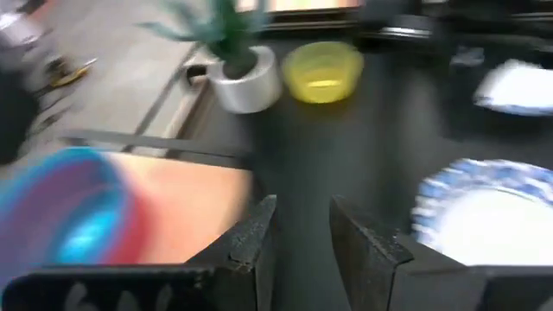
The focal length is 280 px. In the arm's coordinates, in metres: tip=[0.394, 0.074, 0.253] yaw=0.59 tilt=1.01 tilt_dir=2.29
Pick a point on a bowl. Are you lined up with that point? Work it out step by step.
Bowl: pixel (323, 64)
Spot straight below the gripper: below the image
Offset right in the image ≈ 0.028 m
Offset up in the image ≈ 0.385 m
Image right, in the arm's axes = (cos(yaw), sin(yaw)) = (cos(0.59), sin(0.59)) = (0.831, 0.556)
Image up, in the arm's axes = (-sin(yaw), cos(yaw)) = (-0.556, 0.831)
Move = offset right × image right + offset up × image up = 0.028 × (0.831, 0.556) + 0.385 × (-0.556, 0.831) = (-0.191, 0.336) m
Goal = tip + move = (0.394, 0.074) + (-0.191, 0.336) = (0.203, 0.410) m
Length of the move = √((-0.191)² + 0.336²) = 0.386 m
Lined up (within 0.02 m)? 0.386 ≥ 0.02, so no
